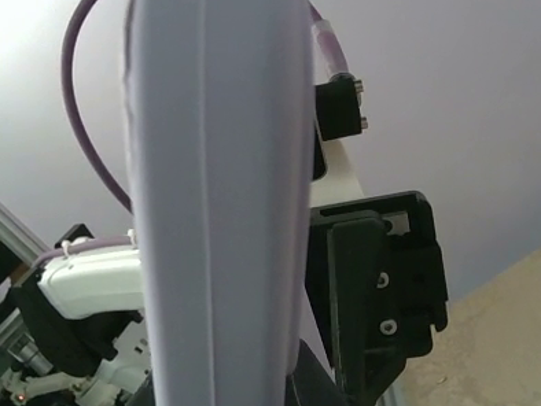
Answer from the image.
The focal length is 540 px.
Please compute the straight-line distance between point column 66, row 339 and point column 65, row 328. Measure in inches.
0.5

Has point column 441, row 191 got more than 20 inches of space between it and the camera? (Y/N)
Y

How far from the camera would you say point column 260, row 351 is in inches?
2.4

